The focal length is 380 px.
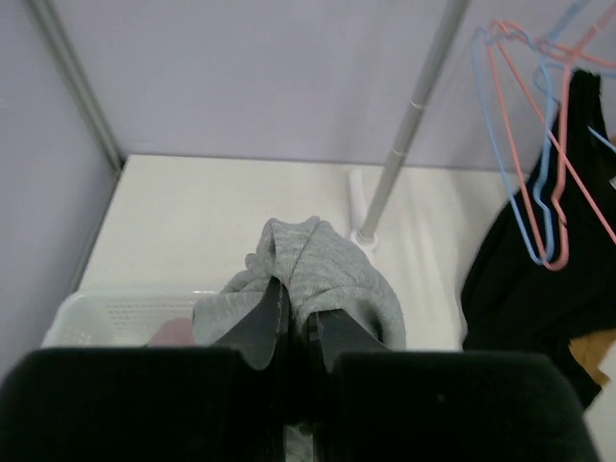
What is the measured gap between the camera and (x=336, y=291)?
0.12 meters

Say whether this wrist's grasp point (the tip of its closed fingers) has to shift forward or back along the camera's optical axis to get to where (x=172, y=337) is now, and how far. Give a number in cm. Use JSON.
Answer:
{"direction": "forward", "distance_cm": 33.3}

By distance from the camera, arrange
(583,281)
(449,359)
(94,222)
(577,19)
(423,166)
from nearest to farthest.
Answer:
(449,359) < (583,281) < (577,19) < (94,222) < (423,166)

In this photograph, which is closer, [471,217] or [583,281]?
[583,281]

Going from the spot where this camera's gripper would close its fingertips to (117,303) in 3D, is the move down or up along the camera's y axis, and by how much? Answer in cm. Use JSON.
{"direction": "down", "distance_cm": 8.3}

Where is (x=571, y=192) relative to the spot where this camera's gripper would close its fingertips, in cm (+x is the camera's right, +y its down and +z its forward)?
(38.2, -8.1, 38.9)

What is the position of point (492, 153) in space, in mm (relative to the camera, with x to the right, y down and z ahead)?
(413, -183, 842)

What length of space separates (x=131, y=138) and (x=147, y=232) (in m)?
0.23

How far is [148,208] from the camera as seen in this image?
0.76 m

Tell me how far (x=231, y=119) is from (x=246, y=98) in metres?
0.07

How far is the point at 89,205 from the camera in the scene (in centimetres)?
75.5

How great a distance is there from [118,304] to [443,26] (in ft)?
1.82

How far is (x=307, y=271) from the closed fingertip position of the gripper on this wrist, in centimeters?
3.1

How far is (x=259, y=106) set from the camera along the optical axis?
73.5cm

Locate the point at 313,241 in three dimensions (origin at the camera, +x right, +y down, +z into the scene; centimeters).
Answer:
(0.1, 0.2, 12.9)

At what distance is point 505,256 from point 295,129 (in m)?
0.47

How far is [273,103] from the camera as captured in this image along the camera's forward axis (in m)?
0.73

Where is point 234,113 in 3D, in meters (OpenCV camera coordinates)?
(-0.150, -0.243, 0.748)

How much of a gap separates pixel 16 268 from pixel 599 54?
1019mm

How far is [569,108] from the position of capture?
0.51 metres

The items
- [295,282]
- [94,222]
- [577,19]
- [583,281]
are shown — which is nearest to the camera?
[295,282]

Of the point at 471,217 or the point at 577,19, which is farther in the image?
the point at 471,217

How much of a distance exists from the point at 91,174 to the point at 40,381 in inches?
33.73

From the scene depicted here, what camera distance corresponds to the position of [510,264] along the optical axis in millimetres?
611

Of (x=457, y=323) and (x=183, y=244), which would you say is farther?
(x=183, y=244)

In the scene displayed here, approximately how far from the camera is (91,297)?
21.14 inches

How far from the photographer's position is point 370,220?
0.66 m
